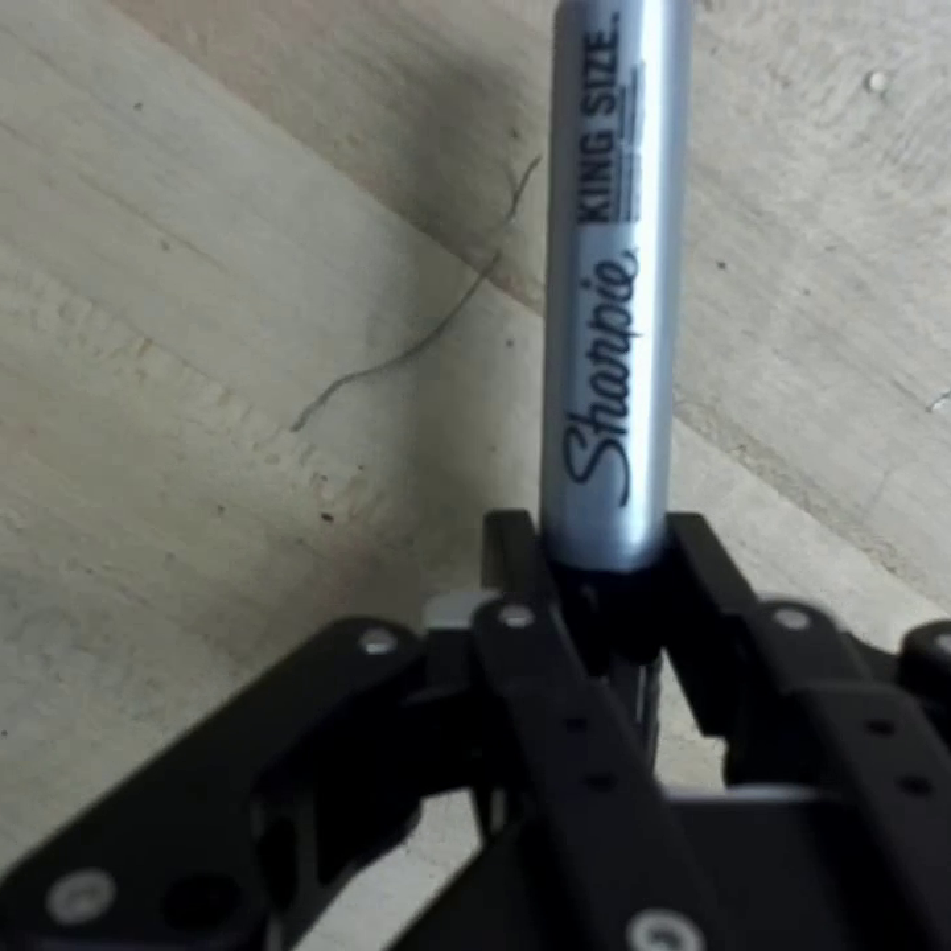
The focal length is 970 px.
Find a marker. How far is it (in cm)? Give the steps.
Pixel: (610, 316)
Edges: (547, 282), (679, 288)
Size in the image = sqrt((679 - 547)^2 + (288 - 282)^2) = 132 px
Actual size: about 2.0 cm
Distance from the camera = focal length * actual size / size in the image = 970 * 2.0 / 132 = 14.7 cm
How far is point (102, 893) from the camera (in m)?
0.081
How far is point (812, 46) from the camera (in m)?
0.182
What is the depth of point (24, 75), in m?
0.169
